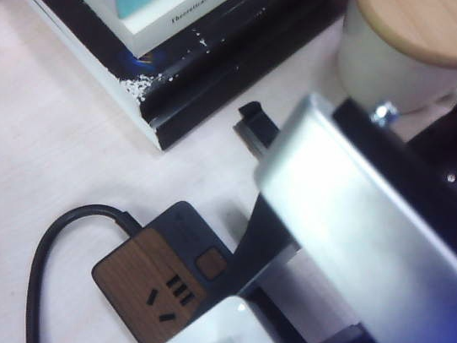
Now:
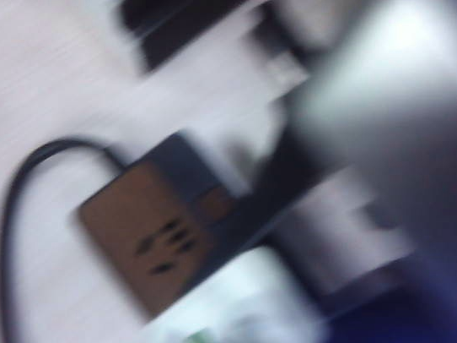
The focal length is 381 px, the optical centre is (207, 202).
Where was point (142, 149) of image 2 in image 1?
[154, 214]
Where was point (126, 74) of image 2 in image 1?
[143, 153]
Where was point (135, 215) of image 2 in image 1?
[146, 270]
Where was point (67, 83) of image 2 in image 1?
[96, 159]
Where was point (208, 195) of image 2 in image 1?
[207, 255]
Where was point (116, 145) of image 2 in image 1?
[134, 210]
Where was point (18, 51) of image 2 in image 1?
[58, 134]
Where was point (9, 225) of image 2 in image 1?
[42, 277]
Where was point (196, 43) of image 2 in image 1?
[202, 127]
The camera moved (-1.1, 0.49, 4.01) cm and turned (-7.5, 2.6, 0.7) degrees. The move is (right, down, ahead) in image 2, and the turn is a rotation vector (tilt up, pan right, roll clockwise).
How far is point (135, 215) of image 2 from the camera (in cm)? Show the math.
Same point in image 1: (146, 270)
Lens distortion: small
With the camera's turn undone = (146, 270) rotated by (7.5, -2.6, -0.7) degrees = (130, 221)
Disparity in y = 221 - 215 = 6 px, too small to triangulate
Depth ~ 18.5 cm
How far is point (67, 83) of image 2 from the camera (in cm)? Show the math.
Same point in image 1: (96, 159)
Lens distortion: small
With the camera's turn undone = (96, 159) rotated by (7.5, -2.6, -0.7) degrees = (73, 108)
Disparity in y = 108 - 83 = 25 px
Pixels from centre = 108 - 202 = -94 px
Depth = (focal length * move down - pixels from centre * move ahead) / disparity = (381 * 0.49 - (-94) * 4.01) / 25 = (186.69 - (-376.94)) / 25 = 563.63 / 25 = 22.5 cm
